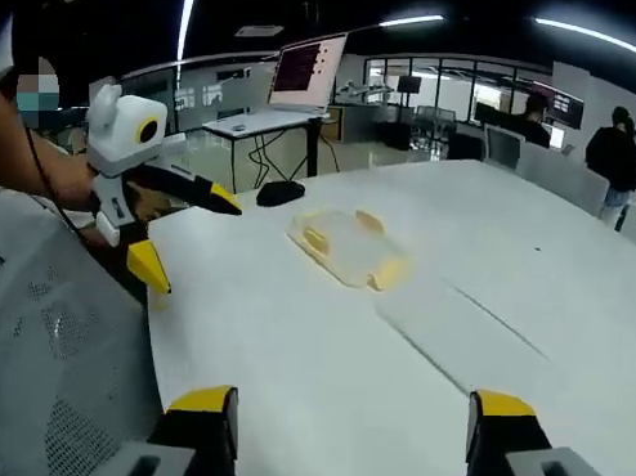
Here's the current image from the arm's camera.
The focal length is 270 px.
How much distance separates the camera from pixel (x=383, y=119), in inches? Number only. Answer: 180.6
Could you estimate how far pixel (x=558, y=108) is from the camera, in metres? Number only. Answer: 1.715
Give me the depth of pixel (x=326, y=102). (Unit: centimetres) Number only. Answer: 62.3
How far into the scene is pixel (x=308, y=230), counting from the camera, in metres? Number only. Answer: 0.367
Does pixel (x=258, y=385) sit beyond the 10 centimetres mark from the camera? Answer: Yep.
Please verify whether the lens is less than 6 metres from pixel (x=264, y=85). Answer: Yep.
